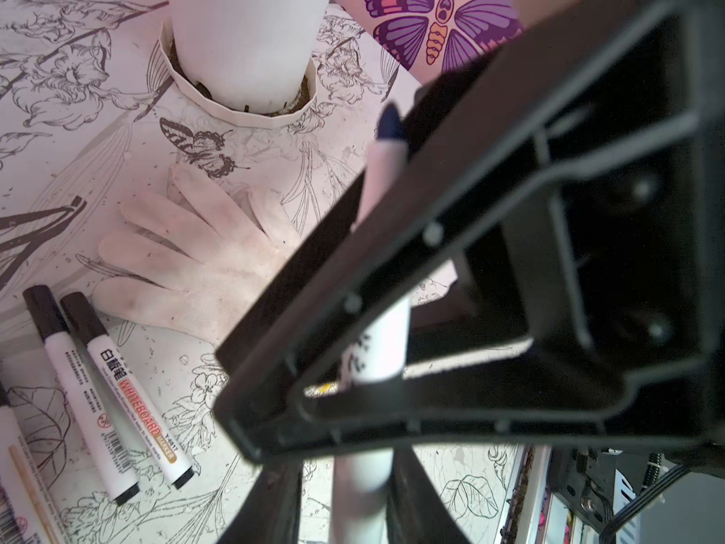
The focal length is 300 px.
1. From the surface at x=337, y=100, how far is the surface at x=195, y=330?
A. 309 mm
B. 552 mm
A
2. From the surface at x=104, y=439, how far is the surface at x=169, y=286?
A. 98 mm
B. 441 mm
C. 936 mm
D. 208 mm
A
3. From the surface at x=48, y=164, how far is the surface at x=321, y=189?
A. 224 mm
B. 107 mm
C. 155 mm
A
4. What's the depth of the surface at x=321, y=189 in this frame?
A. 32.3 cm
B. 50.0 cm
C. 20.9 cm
A
